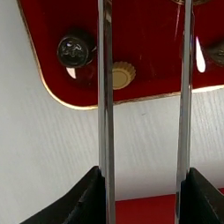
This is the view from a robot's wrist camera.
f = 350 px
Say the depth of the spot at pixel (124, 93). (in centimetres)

26

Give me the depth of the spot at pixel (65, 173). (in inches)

12

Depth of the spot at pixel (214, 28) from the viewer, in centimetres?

25

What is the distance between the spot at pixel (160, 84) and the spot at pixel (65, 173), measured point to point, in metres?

0.12

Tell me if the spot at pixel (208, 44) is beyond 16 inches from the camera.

no

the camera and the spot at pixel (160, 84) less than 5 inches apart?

no

